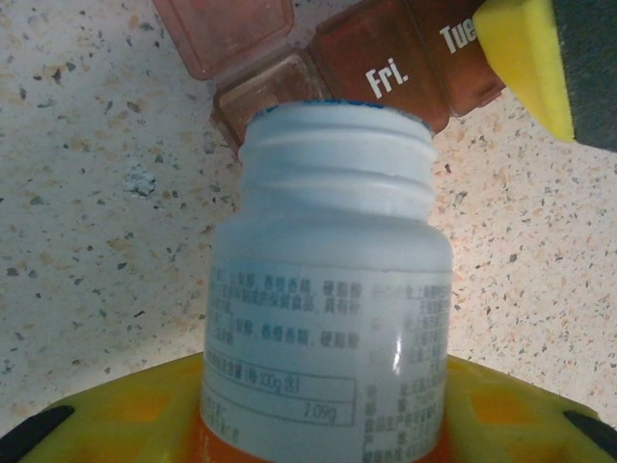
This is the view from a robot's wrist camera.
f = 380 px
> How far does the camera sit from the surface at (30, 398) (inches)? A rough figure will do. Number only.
4
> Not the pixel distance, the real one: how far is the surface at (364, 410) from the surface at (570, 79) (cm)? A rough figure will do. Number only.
8
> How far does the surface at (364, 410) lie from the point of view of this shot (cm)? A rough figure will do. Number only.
5
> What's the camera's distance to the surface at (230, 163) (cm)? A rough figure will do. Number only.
11
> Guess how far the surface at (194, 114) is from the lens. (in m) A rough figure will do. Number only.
0.11
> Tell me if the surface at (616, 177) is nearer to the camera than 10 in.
Yes
